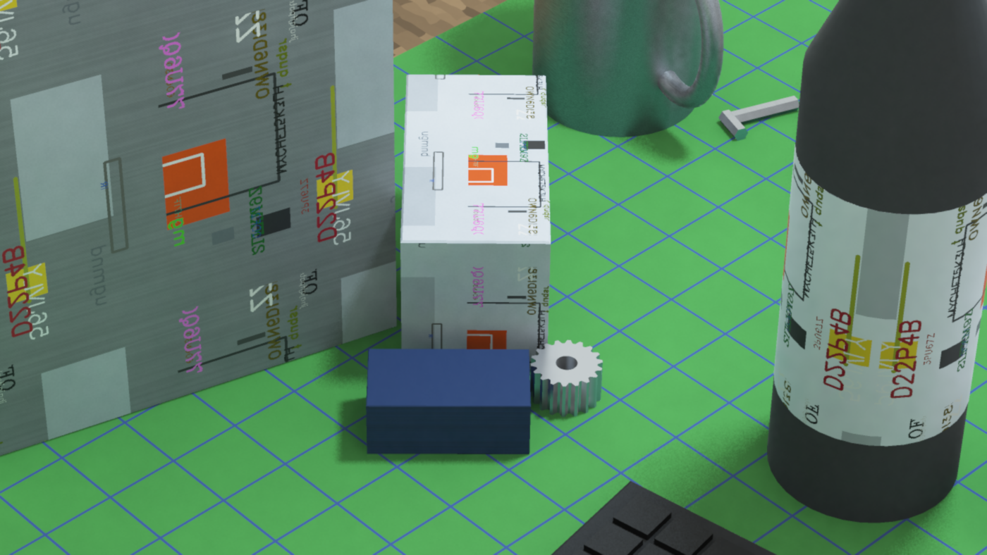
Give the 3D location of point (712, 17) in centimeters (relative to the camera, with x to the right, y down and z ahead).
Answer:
(9.5, -11.3, 125.3)

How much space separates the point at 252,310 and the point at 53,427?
9.2 centimetres

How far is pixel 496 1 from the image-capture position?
9.327ft

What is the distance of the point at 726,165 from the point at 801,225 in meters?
0.247

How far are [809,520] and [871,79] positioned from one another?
0.657 ft

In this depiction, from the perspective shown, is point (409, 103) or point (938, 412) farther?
point (409, 103)

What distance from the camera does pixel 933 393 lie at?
1.084 m

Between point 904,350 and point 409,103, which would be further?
point 409,103

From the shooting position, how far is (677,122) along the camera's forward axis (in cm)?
132.9

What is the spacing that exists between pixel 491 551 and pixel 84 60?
242mm

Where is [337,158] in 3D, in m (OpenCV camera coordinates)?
(-0.062, -0.047, 1.141)

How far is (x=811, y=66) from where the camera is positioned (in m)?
1.027

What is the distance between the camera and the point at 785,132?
132.4 cm

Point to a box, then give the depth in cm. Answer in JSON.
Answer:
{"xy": [475, 213], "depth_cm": 116.2}

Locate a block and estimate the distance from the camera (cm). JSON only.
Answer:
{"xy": [448, 401], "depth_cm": 113.4}

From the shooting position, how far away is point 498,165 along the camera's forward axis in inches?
46.77

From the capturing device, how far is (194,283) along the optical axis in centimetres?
114.1

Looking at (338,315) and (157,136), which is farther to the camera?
(338,315)

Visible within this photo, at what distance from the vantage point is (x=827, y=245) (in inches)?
41.30
